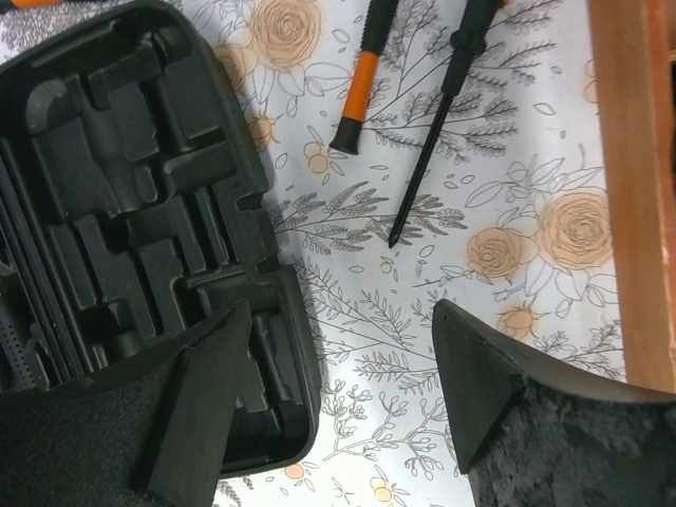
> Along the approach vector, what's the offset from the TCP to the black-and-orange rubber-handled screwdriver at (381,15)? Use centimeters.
13.3
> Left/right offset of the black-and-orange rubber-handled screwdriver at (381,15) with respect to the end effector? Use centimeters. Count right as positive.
+1.9
